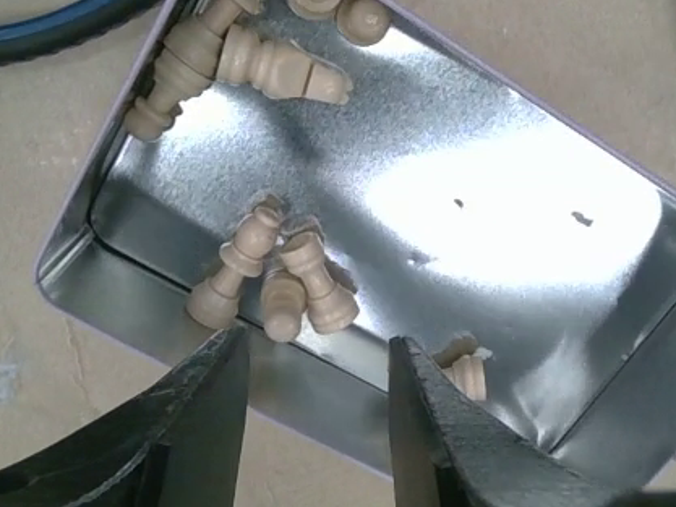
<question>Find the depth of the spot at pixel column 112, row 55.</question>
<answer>21.2 centimetres.</answer>
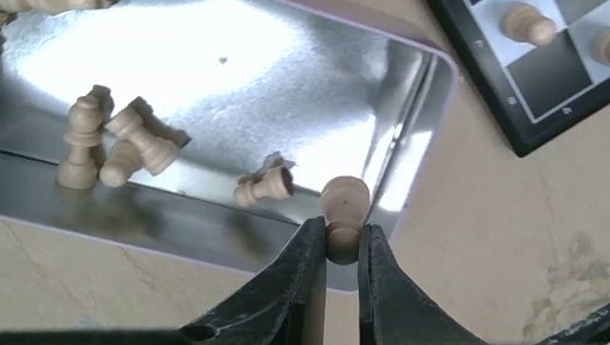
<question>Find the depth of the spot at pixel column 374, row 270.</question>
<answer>10.1 centimetres.</answer>
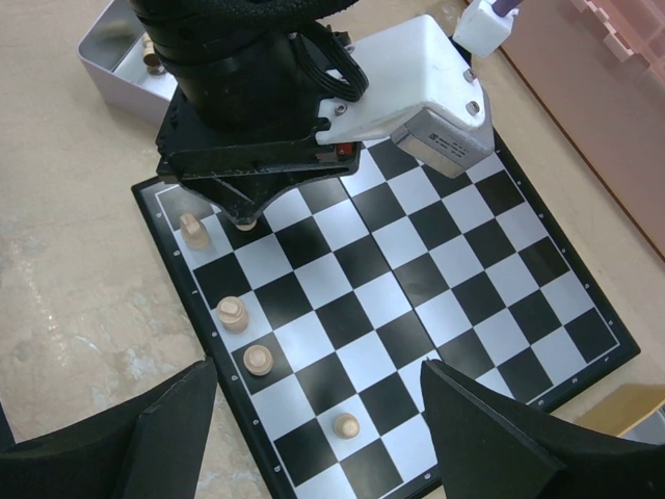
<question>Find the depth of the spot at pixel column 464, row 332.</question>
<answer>32.5 centimetres.</answer>
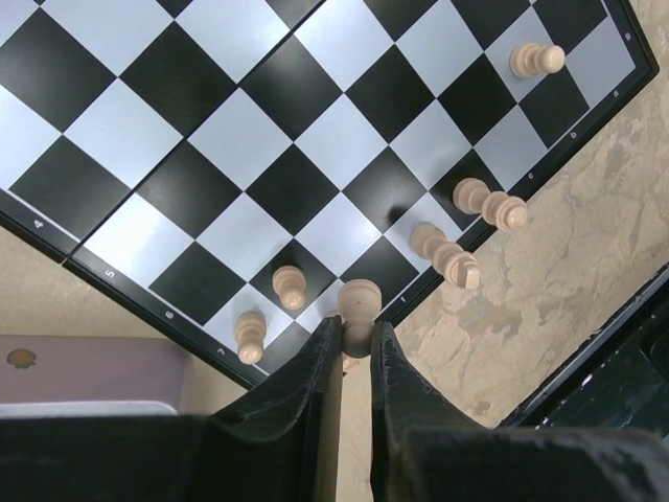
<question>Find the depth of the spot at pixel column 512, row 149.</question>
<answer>22.7 centimetres.</answer>
